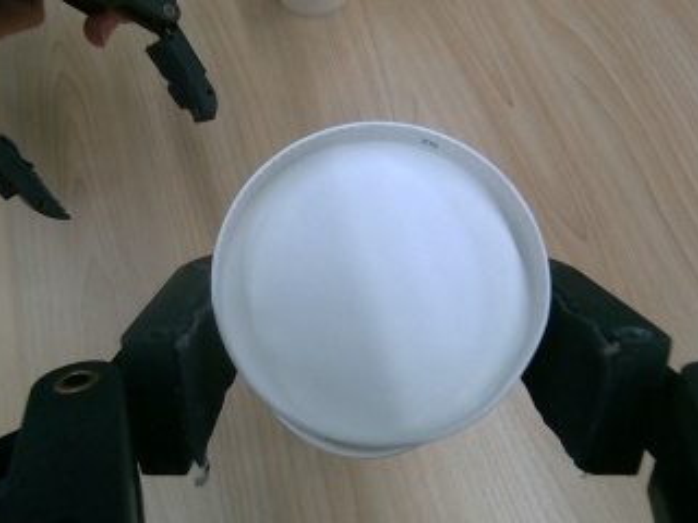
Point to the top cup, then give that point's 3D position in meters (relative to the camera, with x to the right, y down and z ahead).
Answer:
(378, 286), at (0.005, 0.004, 0.079)

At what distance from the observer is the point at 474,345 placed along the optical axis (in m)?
0.08

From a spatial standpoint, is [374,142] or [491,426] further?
[491,426]

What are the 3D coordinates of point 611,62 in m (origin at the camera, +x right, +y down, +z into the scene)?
(0.173, -0.132, 0.316)

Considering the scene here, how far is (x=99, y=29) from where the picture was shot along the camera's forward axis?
20.3cm

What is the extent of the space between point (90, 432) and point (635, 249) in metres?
0.30

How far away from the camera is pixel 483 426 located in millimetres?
252

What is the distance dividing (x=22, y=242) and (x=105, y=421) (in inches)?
11.42

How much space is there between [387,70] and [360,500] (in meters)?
0.26

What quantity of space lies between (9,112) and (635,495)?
445 millimetres

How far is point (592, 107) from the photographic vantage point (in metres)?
0.31

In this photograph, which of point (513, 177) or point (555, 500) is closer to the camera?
point (555, 500)

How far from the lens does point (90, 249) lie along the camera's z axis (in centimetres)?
28.7

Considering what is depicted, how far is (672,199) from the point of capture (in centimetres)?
28.7

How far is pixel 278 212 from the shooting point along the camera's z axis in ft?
0.27

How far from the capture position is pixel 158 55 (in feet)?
0.69

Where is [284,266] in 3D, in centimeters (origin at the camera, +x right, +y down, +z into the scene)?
(-1.1, 0.1, 8.0)

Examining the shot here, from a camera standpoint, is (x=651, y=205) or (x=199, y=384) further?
(x=651, y=205)
